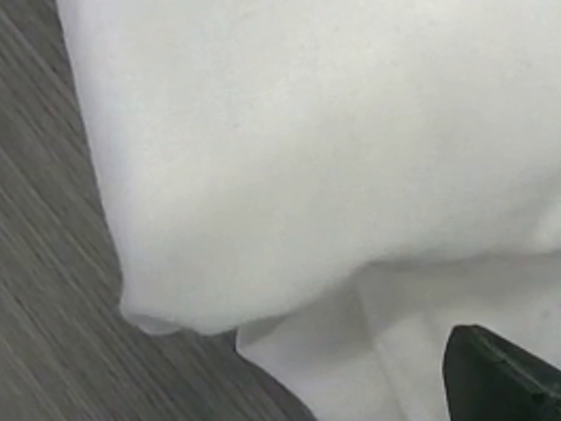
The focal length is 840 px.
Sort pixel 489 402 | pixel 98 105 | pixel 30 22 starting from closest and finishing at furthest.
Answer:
pixel 489 402 < pixel 98 105 < pixel 30 22

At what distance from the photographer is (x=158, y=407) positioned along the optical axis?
0.22 m

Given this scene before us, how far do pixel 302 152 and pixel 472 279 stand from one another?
5.7 cm

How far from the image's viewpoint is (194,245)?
0.14 meters

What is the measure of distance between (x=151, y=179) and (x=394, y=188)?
41 millimetres

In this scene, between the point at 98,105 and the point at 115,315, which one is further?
the point at 115,315

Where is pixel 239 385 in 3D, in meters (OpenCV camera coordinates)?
(-0.011, 0.045, 0.211)

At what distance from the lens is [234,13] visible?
14.3cm

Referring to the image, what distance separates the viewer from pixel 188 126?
0.14 meters

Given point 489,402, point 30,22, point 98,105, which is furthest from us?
point 30,22

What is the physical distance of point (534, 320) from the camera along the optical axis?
176 millimetres

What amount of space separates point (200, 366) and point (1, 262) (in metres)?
0.07

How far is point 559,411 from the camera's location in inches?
4.02

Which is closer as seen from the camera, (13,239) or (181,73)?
(181,73)

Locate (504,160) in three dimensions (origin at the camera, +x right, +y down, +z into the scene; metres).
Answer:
(0.037, -0.008, 0.138)

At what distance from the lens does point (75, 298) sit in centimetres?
22.3

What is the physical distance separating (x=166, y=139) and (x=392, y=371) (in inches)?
2.70

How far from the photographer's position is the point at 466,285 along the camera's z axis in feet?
0.58

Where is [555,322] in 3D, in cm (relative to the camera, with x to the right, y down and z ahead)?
(5.7, 2.3, 17.5)

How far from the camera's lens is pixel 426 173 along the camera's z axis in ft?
0.46

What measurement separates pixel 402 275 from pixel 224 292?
0.05 meters

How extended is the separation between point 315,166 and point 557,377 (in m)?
0.05

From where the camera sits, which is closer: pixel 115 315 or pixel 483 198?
pixel 483 198
